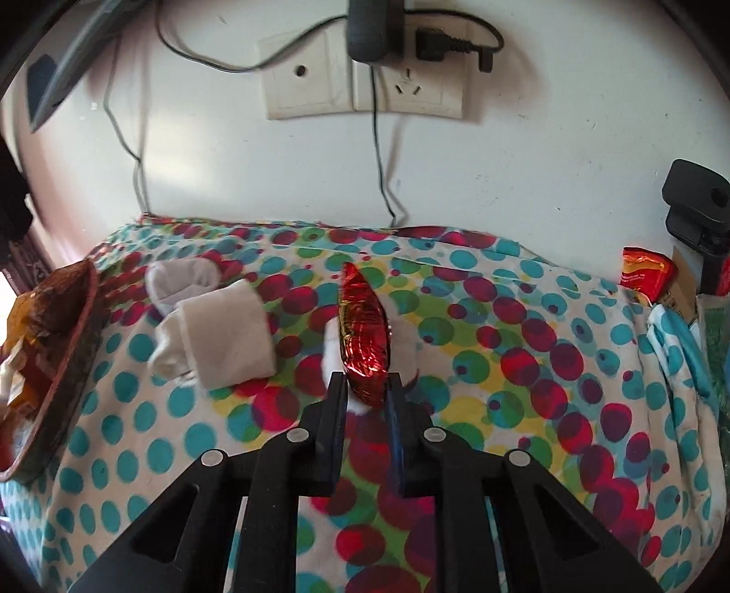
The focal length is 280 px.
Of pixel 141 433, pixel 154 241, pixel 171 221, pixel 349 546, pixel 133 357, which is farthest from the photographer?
pixel 171 221

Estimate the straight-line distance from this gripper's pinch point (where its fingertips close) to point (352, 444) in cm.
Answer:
3.5

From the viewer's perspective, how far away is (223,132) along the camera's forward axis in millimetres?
224

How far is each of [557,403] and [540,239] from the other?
15.6cm

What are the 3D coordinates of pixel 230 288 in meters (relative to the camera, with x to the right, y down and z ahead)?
(-0.081, -0.012, 0.155)

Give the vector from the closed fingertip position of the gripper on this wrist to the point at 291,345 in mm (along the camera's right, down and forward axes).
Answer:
(-49, -13, 52)

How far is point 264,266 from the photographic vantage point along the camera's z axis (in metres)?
0.241

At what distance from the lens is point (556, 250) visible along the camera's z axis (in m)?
0.222

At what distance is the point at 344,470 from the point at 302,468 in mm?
67

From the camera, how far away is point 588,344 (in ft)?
0.532

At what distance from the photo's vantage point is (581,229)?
0.644ft

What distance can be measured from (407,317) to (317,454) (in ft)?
0.430

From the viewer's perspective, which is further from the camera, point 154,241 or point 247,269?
point 154,241

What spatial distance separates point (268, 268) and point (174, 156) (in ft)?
0.735

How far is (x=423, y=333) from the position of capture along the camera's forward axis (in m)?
0.182

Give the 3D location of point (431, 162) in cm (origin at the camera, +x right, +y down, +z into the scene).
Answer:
(5.6, -12.3, 20.6)

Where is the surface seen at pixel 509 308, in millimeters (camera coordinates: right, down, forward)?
(109, -1, 191)

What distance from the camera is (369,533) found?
0.334 feet

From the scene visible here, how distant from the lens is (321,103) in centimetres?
18.3

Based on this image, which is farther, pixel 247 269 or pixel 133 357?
pixel 247 269

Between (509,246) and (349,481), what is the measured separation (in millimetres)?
233

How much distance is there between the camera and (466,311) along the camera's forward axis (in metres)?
0.192

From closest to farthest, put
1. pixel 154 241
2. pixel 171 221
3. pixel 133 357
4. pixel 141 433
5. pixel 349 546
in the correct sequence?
1. pixel 349 546
2. pixel 141 433
3. pixel 133 357
4. pixel 154 241
5. pixel 171 221

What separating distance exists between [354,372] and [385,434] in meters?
0.046

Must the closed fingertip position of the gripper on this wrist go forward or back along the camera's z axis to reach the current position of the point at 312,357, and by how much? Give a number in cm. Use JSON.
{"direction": "forward", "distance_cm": 4.4}

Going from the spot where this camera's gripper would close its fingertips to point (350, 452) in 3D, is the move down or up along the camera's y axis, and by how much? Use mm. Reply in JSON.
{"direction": "down", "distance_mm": 38}

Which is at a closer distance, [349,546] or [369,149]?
[349,546]
